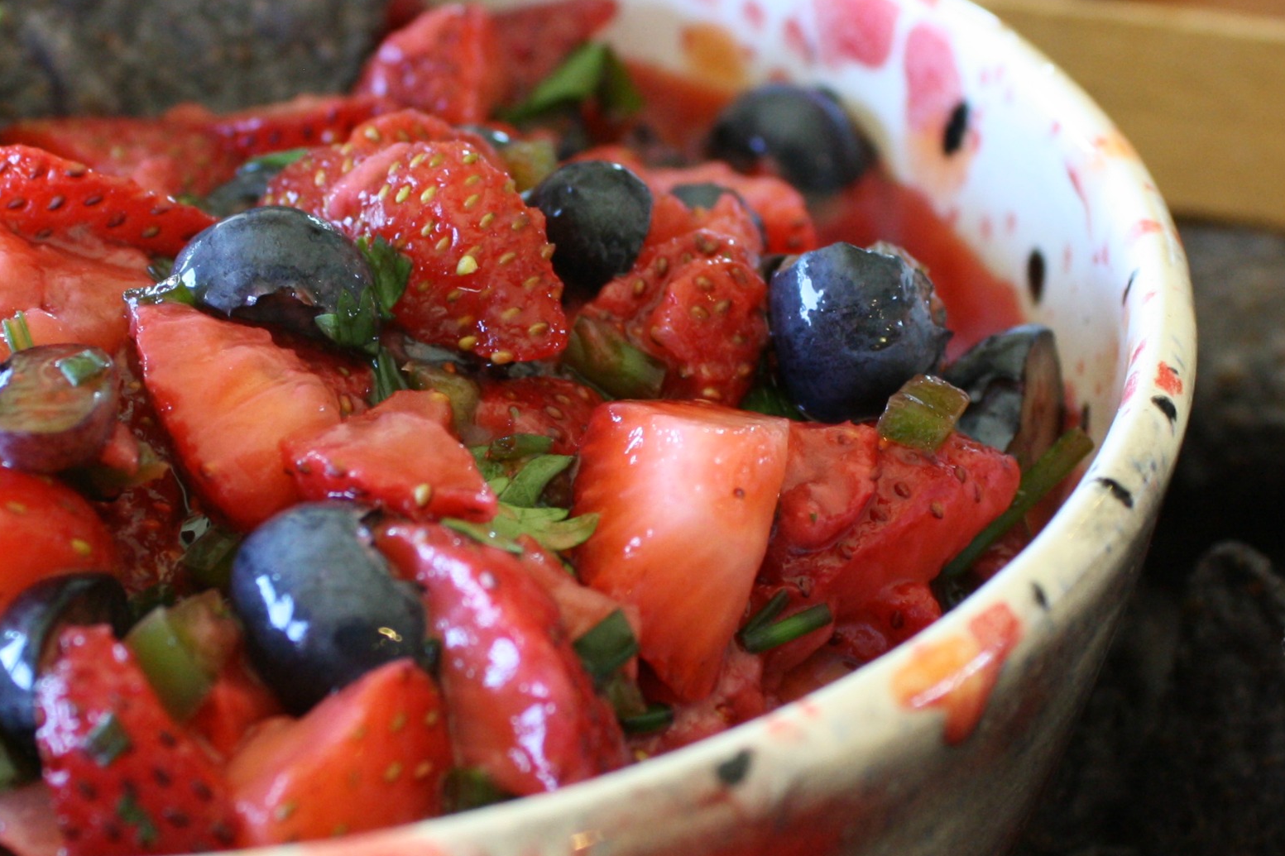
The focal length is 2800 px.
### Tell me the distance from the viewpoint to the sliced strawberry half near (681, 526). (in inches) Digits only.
8

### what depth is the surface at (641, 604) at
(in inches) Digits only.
7

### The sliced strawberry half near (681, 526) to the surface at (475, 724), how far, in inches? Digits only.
1

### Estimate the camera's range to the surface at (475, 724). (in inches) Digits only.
7

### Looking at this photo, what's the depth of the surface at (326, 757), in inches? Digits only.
7

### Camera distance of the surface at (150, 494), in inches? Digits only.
8

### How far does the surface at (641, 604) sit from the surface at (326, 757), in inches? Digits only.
1

